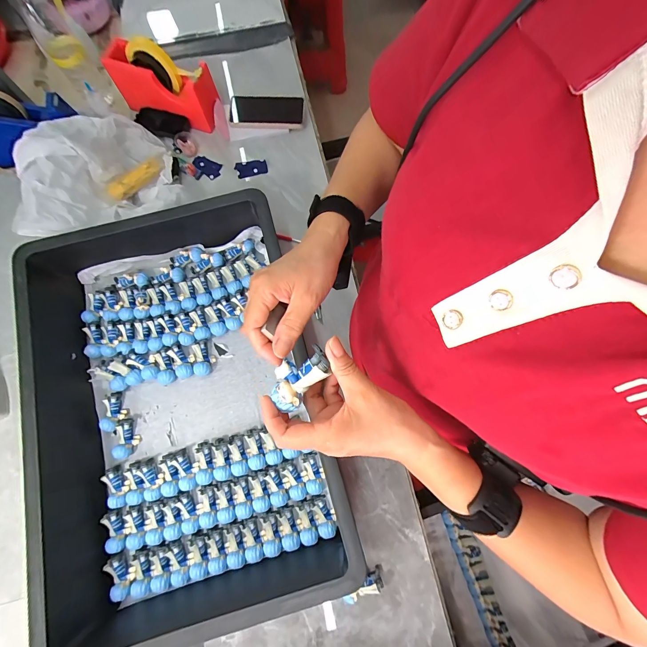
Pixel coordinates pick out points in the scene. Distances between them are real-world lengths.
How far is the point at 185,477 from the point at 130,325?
0.897 ft

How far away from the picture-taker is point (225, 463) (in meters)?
0.478

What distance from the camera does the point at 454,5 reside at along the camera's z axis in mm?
188

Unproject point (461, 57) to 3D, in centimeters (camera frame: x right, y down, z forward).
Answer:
(8.4, -16.3, 18.4)

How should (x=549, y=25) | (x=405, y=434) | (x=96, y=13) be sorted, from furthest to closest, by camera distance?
(x=96, y=13) > (x=405, y=434) > (x=549, y=25)

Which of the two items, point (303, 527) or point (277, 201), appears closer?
point (303, 527)

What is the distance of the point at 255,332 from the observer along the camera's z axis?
25.6 cm

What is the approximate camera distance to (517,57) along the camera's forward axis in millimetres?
149

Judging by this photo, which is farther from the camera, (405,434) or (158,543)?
(158,543)

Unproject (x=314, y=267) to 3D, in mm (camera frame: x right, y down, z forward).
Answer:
(-8, -49, 262)

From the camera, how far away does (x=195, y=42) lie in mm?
563

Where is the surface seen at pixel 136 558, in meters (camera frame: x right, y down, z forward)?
(-0.279, 0.350, 0.449)

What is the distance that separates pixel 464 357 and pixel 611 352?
6.7 centimetres

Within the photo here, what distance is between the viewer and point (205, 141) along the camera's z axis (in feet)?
1.927

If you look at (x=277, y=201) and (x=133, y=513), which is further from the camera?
(x=277, y=201)

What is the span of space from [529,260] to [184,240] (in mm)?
521

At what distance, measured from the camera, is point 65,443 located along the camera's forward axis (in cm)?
47.1

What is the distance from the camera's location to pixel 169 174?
56.2 centimetres

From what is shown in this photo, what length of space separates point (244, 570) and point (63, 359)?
43.4 cm

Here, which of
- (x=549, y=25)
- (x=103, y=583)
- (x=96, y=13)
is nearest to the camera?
(x=549, y=25)

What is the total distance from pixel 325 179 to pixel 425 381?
50.2 cm

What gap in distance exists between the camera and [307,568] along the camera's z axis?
0.424m

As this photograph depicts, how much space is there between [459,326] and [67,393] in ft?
1.956
